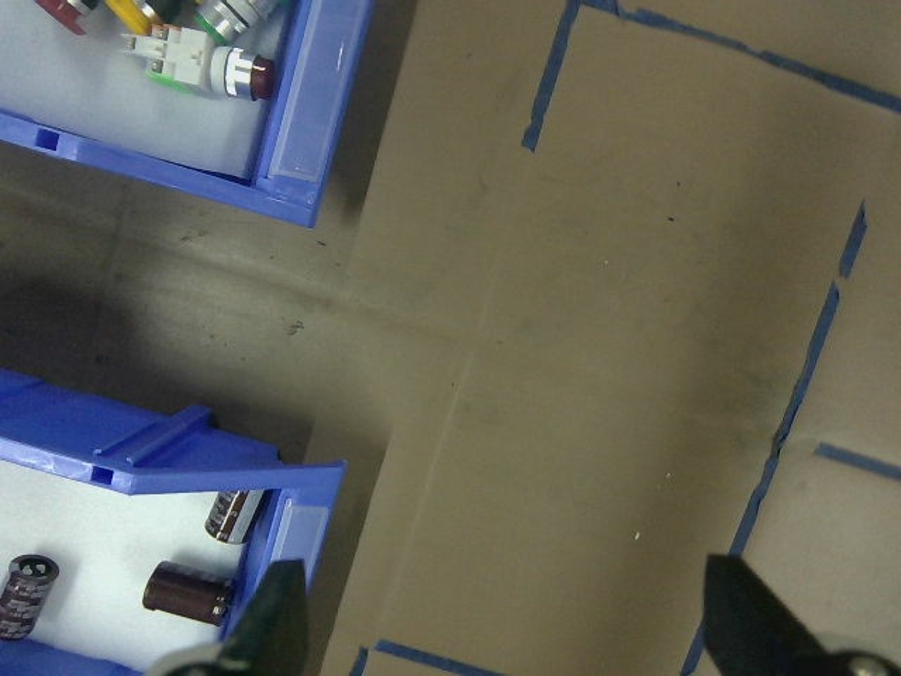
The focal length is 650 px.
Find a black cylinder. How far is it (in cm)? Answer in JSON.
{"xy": [189, 592], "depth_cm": 42.2}
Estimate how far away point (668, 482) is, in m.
0.472
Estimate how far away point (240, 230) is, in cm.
44.3
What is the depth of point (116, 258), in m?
0.445
